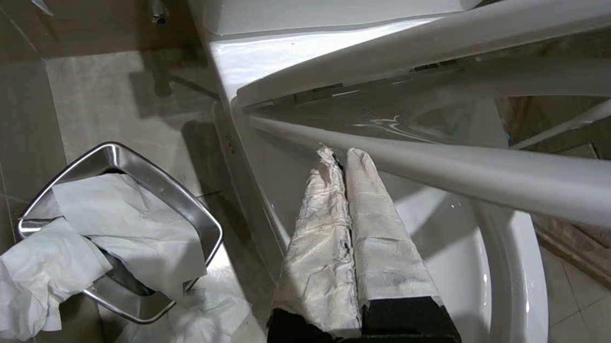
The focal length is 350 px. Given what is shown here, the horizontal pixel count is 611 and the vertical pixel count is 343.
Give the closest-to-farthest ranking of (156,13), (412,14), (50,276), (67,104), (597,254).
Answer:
(50,276) → (412,14) → (156,13) → (67,104) → (597,254)

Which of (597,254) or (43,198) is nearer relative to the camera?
(43,198)

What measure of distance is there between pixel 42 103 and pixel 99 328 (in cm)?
44.8

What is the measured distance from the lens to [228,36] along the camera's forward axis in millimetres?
412

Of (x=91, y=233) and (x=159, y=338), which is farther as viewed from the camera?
(x=159, y=338)

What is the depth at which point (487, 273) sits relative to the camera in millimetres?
546

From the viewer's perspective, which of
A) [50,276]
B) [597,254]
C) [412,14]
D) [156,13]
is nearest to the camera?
[50,276]

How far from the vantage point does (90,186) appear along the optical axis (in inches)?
17.64

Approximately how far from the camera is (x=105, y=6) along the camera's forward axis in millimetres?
669

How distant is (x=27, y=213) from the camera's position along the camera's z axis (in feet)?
1.391

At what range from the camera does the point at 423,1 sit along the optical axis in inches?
18.31

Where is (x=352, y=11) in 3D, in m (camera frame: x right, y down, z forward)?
(0.057, -0.196, 0.435)

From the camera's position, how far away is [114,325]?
0.677m

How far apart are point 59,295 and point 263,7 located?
414 millimetres

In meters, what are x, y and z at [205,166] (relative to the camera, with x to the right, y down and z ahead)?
(-0.233, -0.012, 0.820)

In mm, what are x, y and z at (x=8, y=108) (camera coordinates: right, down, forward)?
(-451, -96, 533)

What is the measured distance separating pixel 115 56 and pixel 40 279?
584 mm

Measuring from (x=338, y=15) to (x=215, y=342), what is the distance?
2.173ft

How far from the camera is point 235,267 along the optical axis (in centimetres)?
78.2

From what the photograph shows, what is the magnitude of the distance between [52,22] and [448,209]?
799 mm

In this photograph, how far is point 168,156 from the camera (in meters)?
0.802

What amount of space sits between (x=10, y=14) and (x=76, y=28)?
104 millimetres

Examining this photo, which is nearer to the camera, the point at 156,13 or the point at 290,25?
the point at 290,25
